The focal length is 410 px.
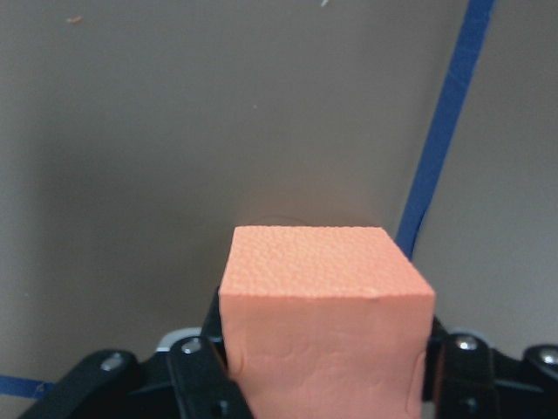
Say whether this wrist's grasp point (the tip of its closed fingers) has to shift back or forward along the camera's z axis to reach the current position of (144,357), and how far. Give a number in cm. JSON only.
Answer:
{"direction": "forward", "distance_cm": 2.1}

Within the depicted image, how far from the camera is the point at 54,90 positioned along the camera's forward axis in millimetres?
151

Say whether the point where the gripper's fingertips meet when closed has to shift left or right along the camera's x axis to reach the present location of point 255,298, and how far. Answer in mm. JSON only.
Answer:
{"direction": "left", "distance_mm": 20}

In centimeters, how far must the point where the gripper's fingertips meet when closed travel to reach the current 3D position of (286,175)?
5.3

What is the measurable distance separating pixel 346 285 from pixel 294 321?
18 mm

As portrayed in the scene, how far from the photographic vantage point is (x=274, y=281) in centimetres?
11.9

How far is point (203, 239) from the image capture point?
168 millimetres

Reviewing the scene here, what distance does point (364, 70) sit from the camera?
0.506 ft

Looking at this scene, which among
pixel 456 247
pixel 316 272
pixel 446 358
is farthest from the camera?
pixel 456 247

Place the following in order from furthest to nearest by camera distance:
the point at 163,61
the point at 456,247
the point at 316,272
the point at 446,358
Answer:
the point at 456,247, the point at 163,61, the point at 316,272, the point at 446,358

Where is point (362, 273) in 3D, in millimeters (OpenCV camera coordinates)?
(24, 21, 128)

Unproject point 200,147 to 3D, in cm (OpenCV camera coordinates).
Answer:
(-3.3, -2.4, 15.8)

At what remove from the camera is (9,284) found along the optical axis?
0.552 ft

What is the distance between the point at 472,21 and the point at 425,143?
0.047m

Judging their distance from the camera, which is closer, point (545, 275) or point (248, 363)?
point (248, 363)

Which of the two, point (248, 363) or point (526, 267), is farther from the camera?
point (526, 267)

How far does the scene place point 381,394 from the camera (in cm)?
12.0

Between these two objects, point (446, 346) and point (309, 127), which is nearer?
point (446, 346)

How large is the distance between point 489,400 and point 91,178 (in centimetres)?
14.9

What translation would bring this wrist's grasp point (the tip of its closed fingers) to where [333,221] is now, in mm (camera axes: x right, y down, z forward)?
(8, -33, 9)

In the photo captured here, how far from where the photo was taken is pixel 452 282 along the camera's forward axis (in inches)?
7.01

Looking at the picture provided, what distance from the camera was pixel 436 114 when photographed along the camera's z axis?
0.524 ft

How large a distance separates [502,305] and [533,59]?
0.104m

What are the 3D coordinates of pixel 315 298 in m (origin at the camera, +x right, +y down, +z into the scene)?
(0.008, 0.025, 0.112)

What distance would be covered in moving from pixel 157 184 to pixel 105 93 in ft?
0.126

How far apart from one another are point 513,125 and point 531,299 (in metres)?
0.079

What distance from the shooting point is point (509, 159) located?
16.6 cm
